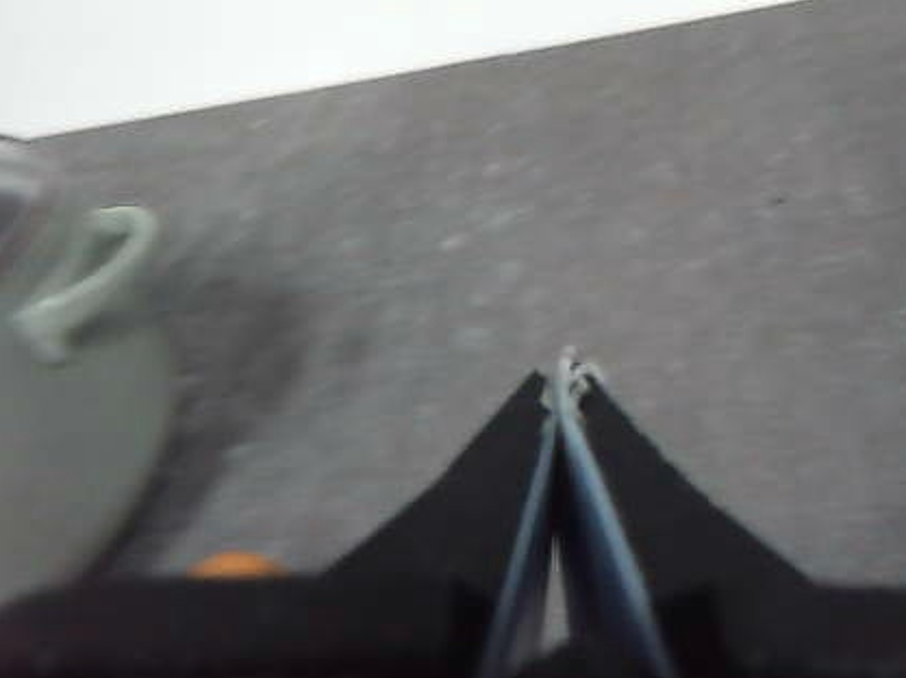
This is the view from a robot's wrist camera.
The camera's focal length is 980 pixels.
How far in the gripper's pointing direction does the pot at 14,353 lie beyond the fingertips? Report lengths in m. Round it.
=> Around 0.19 m forward.
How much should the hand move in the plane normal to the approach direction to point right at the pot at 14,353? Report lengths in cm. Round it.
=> Shift 20 cm left and 10 cm down.
